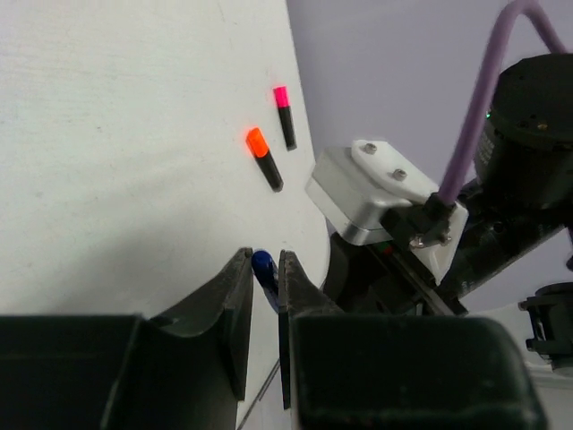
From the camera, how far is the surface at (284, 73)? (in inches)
24.9 inches

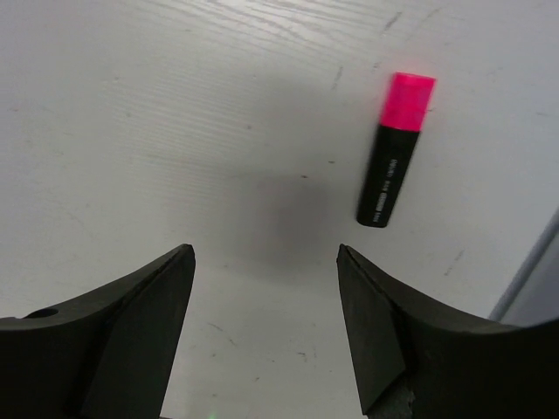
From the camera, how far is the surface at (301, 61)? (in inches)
8.4 inches

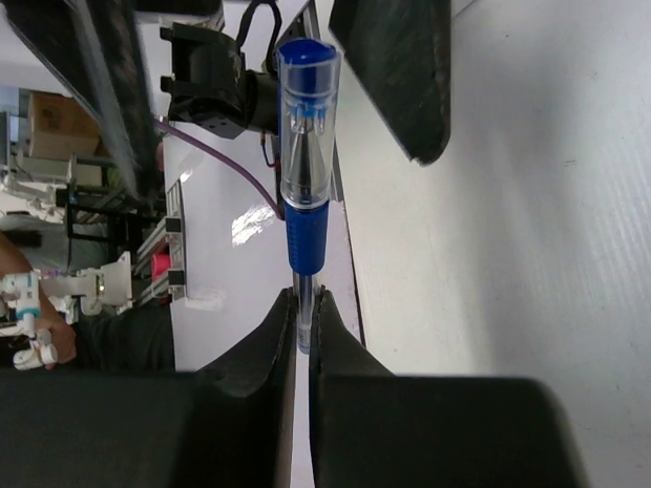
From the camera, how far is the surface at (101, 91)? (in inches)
3.0 inches

